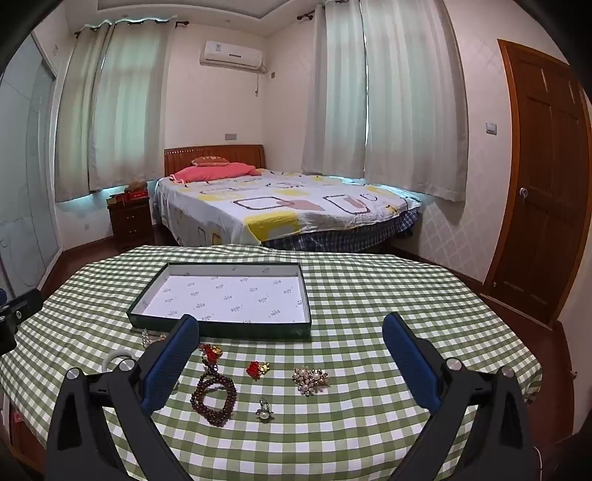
1. Tell me: point [388, 91] or point [175, 358], which is nearer the camera?
Point [175, 358]
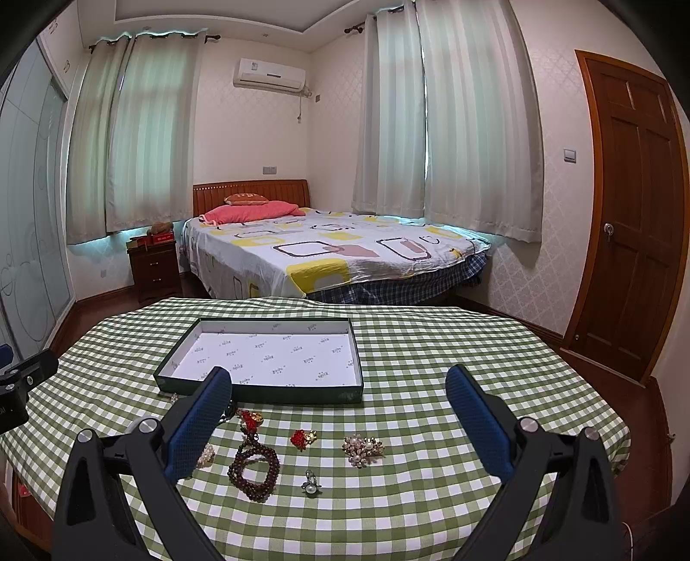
2. Tell me: point [326, 225] or point [286, 115], which is nearer the camera?
Point [326, 225]
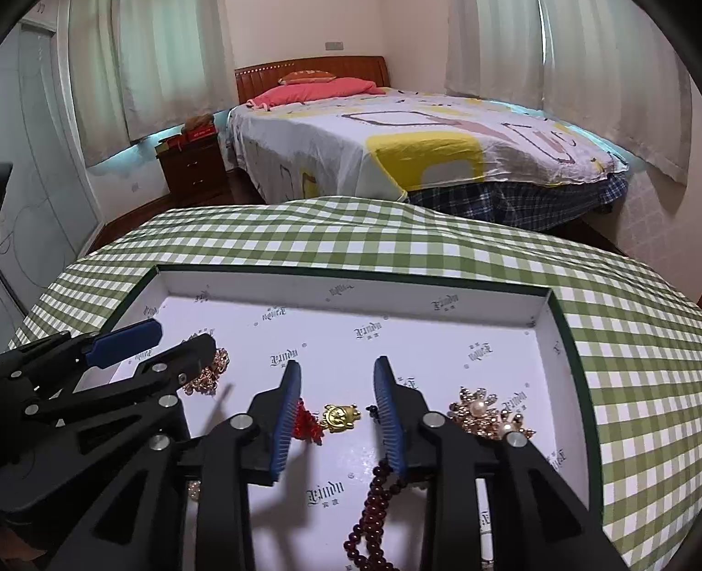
3. Tell me: point [278, 114] or point [386, 180], which is nearer the camera?
Point [386, 180]
